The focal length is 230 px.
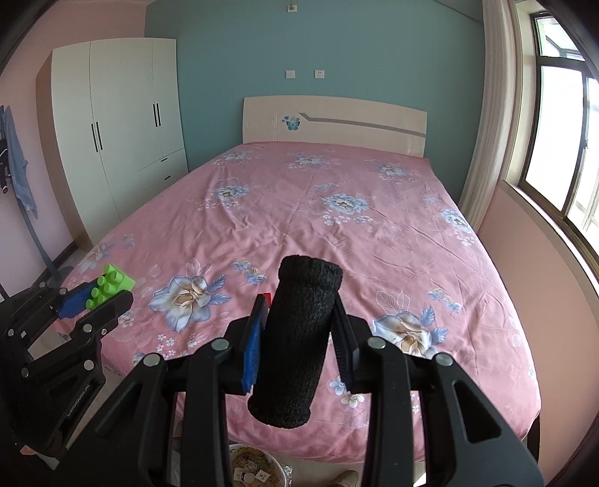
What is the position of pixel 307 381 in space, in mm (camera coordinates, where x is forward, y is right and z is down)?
(92, 5, 63)

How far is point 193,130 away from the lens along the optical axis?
2343mm

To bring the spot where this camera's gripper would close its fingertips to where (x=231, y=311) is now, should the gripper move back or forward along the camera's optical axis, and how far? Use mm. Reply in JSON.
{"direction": "forward", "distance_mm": 454}

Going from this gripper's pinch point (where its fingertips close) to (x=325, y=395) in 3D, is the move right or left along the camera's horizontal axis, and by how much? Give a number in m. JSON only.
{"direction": "right", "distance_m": 0.059}

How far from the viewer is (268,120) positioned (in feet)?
6.693

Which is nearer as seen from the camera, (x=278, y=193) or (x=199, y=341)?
(x=199, y=341)

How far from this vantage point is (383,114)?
1775 millimetres

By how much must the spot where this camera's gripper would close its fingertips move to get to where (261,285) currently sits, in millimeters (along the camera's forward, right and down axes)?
(534, -106, 82)

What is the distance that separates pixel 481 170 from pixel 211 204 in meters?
2.133

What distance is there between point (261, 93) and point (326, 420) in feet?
8.245

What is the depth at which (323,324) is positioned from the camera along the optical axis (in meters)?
0.099

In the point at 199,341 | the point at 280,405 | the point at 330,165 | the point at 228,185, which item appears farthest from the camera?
the point at 330,165

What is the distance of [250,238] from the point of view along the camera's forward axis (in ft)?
2.786

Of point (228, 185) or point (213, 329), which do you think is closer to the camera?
point (213, 329)

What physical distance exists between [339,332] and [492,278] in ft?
3.043

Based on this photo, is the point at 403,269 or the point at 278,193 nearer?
the point at 403,269

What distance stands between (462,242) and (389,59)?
180.8 centimetres

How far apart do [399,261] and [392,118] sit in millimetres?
1688

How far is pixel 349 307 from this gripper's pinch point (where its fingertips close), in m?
0.512

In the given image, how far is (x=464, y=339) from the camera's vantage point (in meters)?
0.479

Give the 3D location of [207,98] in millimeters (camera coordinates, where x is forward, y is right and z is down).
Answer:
(2071, -1011, -1659)

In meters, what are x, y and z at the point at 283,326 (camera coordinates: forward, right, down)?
(0.097, -0.006, 0.036)

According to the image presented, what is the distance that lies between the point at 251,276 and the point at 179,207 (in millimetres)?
664

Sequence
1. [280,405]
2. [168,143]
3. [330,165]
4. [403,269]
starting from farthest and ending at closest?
[168,143]
[330,165]
[403,269]
[280,405]

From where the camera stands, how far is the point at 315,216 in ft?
3.228

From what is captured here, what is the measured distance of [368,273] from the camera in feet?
2.310

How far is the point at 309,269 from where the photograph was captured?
102 mm
